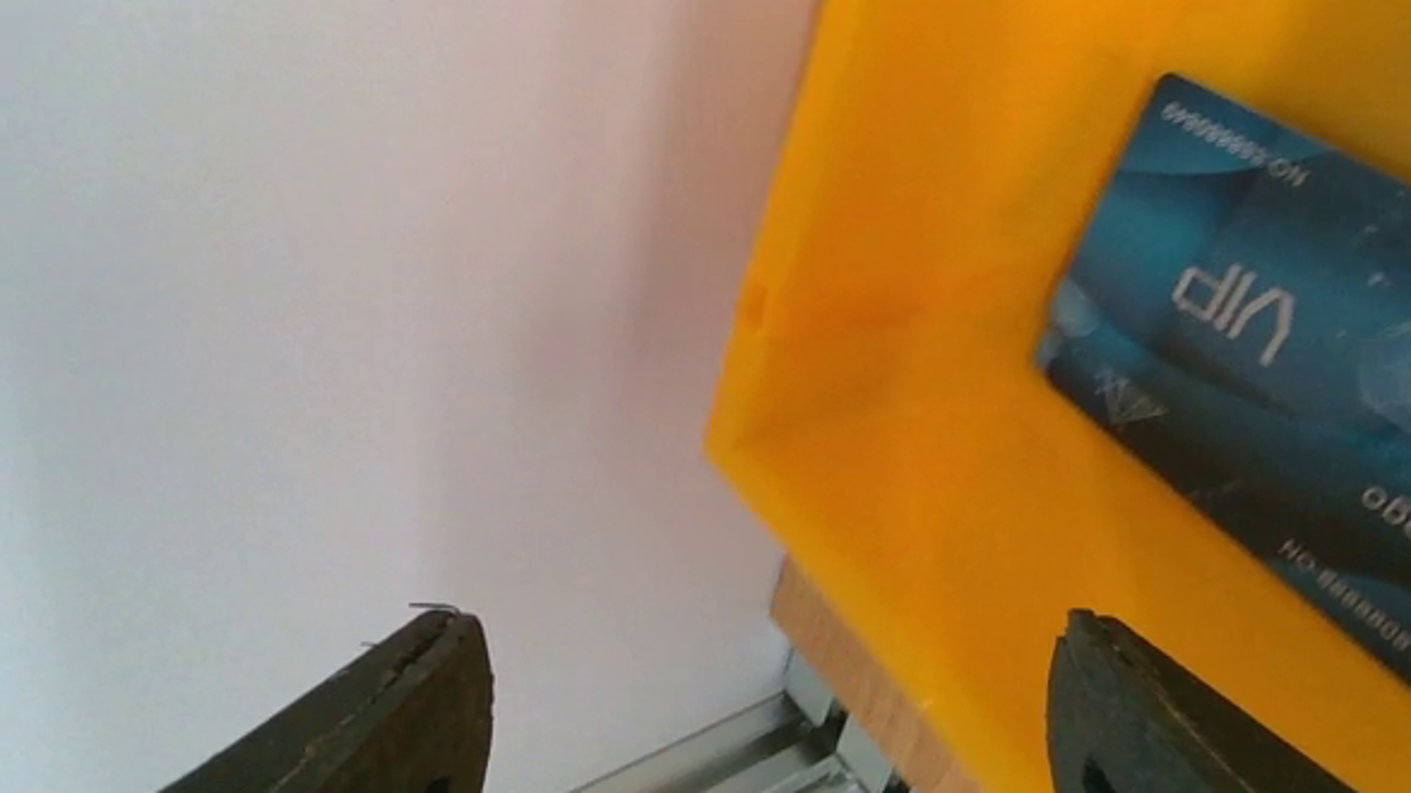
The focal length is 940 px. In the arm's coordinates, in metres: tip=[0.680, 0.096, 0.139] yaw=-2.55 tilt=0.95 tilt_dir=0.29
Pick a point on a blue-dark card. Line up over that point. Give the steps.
Blue-dark card: pixel (1284, 325)
Going straight down, the gripper lands at: (1285, 455)
Offset right in the picture ≈ -0.003 m
Offset up in the picture ≈ 0.022 m
Picture right, in the arm's axes = (cos(yaw), sin(yaw)) = (cos(-2.55), sin(-2.55)) = (-0.830, -0.558)
Picture up, in the arm's axes = (-sin(yaw), cos(yaw)) = (0.558, -0.830)
Move = offset right × picture right + offset up × picture up = -0.003 × (-0.830, -0.558) + 0.022 × (0.558, -0.830) = (0.015, -0.017) m
Target = tip + move = (0.680, 0.096) + (0.015, -0.017) = (0.695, 0.079) m
Distance to move = √(0.015² + (-0.017)²) = 0.023 m
Already lined up (within 0.02 m)? 0.023 ≥ 0.02, so no
